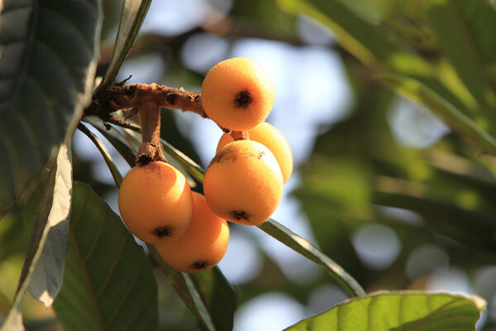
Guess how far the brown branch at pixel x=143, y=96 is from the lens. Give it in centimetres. 43.9
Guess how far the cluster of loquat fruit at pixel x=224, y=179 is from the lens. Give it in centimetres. 40.6
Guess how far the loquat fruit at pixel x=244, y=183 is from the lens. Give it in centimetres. 40.6
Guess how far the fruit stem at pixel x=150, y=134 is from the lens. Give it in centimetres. 43.0
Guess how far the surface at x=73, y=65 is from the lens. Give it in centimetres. 33.2
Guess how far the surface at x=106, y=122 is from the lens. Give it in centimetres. 45.6
